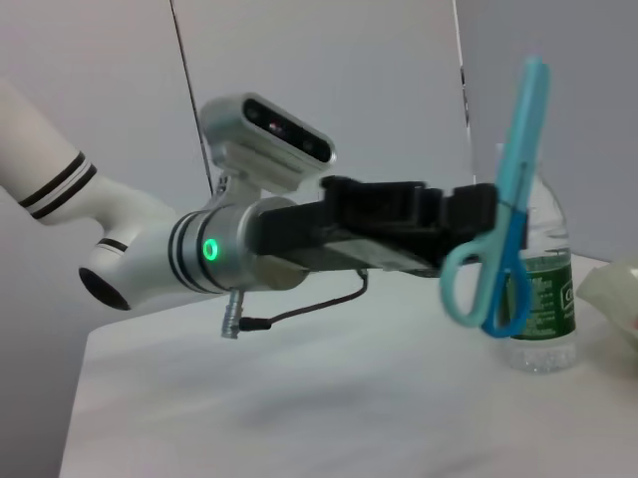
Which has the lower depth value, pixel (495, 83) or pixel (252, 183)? pixel (252, 183)
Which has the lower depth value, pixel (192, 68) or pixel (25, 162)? pixel (25, 162)
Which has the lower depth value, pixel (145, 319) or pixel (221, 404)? pixel (221, 404)
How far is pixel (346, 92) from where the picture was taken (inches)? 34.1
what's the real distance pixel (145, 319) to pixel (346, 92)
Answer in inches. 16.5
